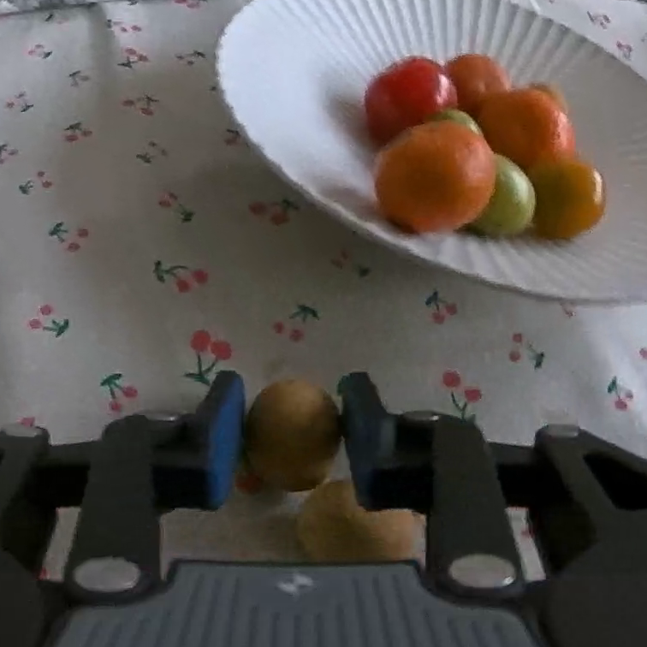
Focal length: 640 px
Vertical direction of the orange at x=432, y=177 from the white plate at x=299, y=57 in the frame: down
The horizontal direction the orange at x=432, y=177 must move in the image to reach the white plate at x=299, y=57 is left.
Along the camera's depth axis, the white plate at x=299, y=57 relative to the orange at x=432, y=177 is farther.
